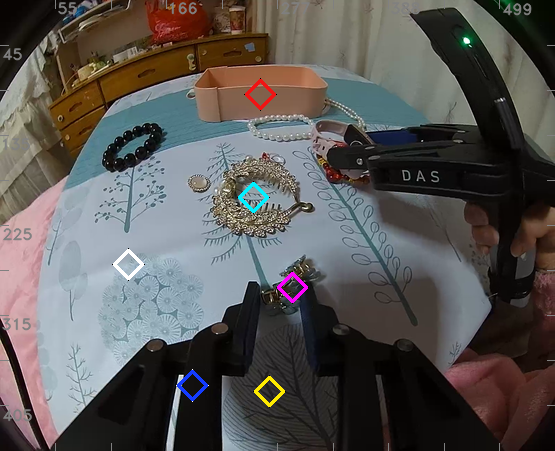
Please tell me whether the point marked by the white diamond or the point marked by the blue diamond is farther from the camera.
The point marked by the white diamond
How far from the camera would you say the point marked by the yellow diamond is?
Around 9.7 centimeters
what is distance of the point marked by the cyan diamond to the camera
Around 17.0 centimeters
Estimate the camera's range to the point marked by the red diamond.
Around 21.3 centimeters
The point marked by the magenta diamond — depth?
Around 12.7 centimeters
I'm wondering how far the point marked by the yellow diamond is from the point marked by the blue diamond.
Around 6.8 centimeters
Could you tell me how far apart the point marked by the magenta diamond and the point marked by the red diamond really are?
Around 21.9 centimeters
